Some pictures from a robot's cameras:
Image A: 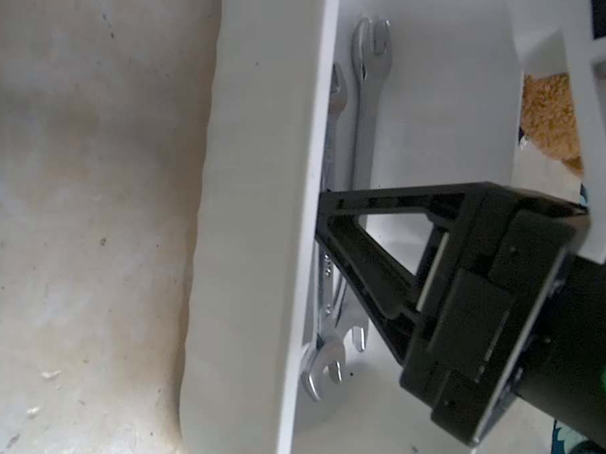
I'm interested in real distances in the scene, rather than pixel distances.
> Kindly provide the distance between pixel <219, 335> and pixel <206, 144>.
7.0 cm
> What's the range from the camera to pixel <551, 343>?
12.4 cm
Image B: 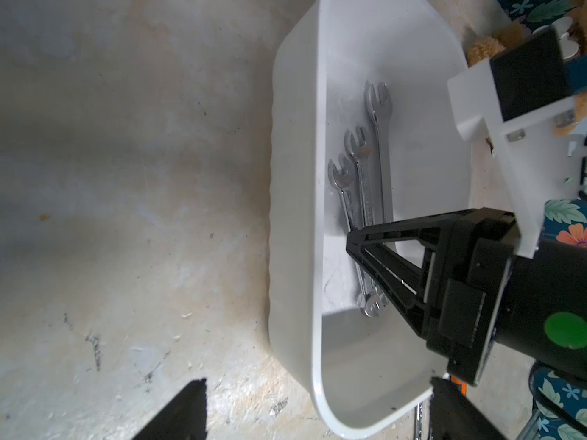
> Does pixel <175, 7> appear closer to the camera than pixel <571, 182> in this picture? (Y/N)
N
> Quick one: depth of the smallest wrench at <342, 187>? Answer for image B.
21.9 cm
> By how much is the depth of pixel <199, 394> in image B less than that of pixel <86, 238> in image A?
4.9 cm
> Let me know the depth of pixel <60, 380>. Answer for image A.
13.6 cm
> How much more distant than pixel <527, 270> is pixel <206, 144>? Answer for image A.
5.1 cm
